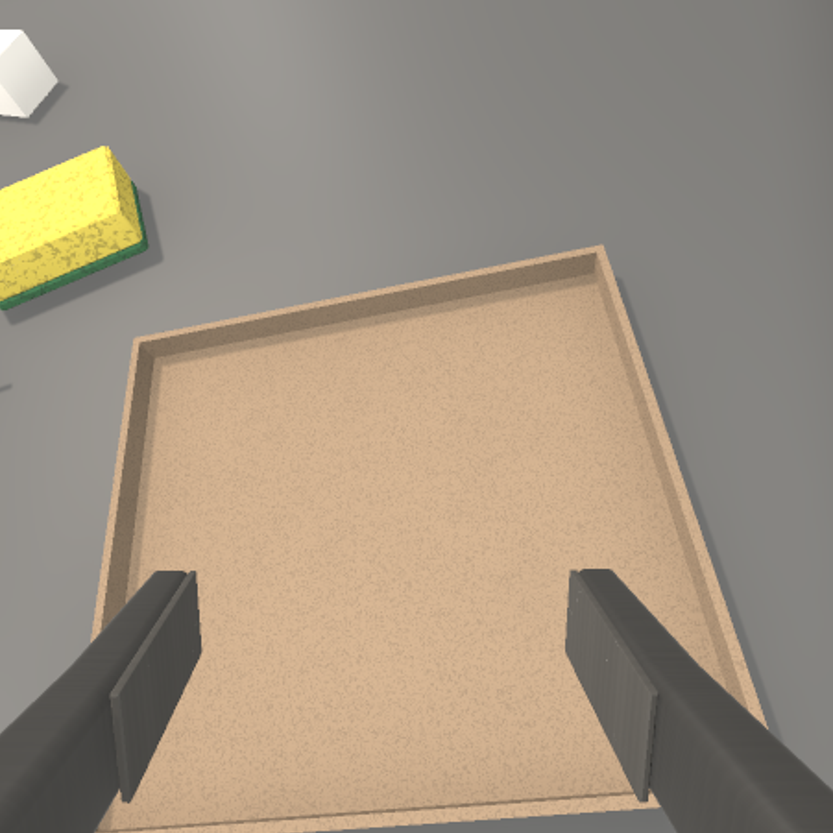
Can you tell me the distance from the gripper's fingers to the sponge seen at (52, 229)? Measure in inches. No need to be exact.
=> Looks like 12 inches.
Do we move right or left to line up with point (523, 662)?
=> I'd say right.
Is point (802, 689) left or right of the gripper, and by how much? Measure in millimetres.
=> I'd say 128 millimetres right.
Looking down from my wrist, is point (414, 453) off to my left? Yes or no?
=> No
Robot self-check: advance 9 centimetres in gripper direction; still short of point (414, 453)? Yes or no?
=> Yes
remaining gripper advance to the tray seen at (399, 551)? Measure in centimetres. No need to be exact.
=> Something like 11 centimetres.
